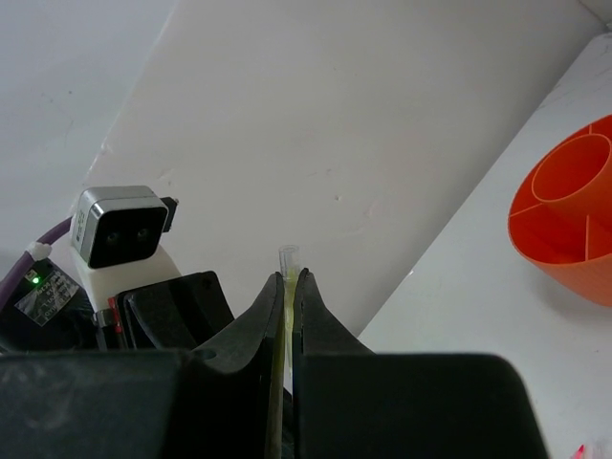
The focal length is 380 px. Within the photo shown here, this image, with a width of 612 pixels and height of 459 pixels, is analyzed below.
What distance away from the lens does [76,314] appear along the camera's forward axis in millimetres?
245

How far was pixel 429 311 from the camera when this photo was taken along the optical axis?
0.55 m

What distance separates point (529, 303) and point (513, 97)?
380 millimetres

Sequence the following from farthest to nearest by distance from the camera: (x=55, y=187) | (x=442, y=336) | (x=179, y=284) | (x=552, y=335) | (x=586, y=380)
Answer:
(x=55, y=187) > (x=442, y=336) > (x=552, y=335) > (x=586, y=380) > (x=179, y=284)

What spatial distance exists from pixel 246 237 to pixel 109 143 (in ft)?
0.90

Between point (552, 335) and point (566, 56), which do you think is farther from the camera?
point (566, 56)

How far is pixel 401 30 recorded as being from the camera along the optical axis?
23.02 inches

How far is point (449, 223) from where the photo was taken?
24.60 inches

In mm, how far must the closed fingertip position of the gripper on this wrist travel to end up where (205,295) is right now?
99

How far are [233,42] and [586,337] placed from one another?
1.931ft

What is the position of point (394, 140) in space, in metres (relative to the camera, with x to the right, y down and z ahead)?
(0.144, -0.154, 0.631)

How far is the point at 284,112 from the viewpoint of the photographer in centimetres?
61.5

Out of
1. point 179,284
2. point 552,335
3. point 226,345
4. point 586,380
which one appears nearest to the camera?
point 226,345

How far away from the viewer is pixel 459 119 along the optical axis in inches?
24.51

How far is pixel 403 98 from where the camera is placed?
61.3 cm

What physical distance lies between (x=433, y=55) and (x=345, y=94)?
0.15 metres

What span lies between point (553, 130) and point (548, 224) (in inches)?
10.38

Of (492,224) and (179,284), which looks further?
(492,224)

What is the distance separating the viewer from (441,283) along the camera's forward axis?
21.94 inches

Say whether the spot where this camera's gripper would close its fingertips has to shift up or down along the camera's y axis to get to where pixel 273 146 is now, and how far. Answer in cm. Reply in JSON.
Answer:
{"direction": "up", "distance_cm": 16.1}

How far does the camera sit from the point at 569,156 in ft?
1.01

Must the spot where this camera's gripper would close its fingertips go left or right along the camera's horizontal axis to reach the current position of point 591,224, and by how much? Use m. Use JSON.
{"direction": "right", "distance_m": 0.214}

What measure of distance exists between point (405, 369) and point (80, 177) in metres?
0.73

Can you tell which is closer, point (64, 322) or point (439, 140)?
point (64, 322)

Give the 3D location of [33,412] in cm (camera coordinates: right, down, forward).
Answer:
(-2.3, 1.5, 3.1)

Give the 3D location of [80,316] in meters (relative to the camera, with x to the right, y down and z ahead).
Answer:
(-0.149, 0.056, 0.246)

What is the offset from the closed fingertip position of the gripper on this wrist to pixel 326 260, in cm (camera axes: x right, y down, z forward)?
(3.9, 3.2, 53.7)
